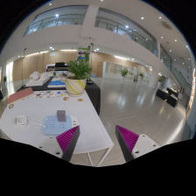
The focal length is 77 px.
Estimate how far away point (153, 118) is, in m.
1.761
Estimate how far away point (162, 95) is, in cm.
343.1
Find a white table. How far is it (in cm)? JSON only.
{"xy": [35, 118], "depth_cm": 29.5}
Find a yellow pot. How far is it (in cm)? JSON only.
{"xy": [77, 80], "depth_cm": 52.9}
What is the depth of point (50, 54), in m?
3.837
